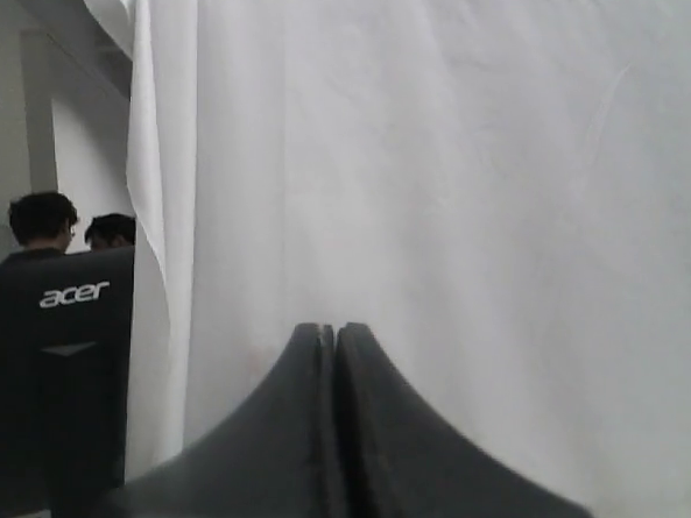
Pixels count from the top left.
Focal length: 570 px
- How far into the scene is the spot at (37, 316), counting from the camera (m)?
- about 0.840 m
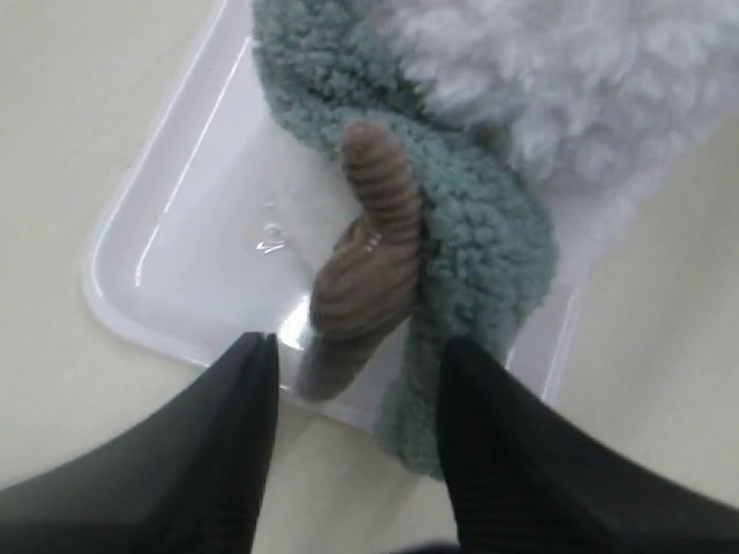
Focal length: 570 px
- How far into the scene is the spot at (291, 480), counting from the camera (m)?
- about 0.227 m
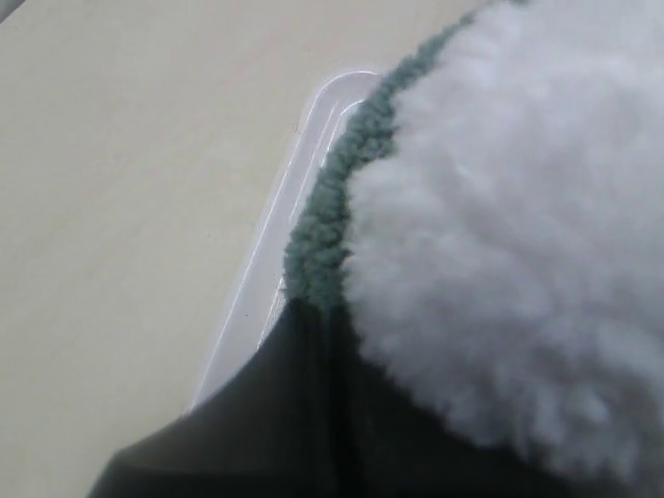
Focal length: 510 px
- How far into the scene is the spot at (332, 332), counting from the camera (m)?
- about 0.100 m
